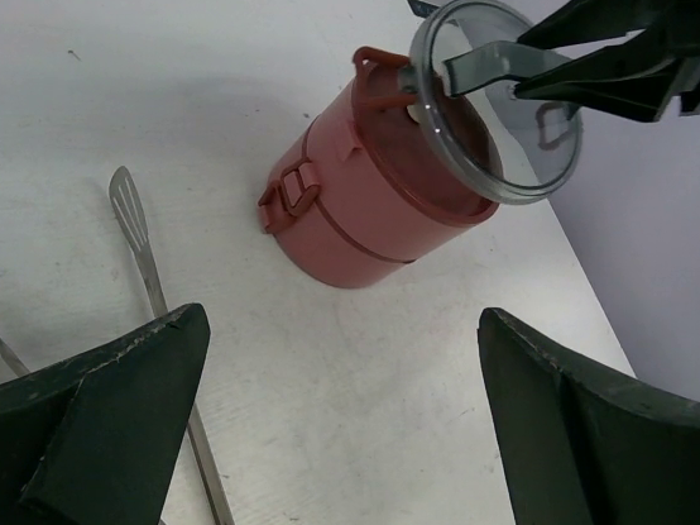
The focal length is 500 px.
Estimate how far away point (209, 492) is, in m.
0.309
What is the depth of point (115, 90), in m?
0.382
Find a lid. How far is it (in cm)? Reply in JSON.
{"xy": [466, 55], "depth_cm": 29.0}
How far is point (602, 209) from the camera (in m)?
0.728
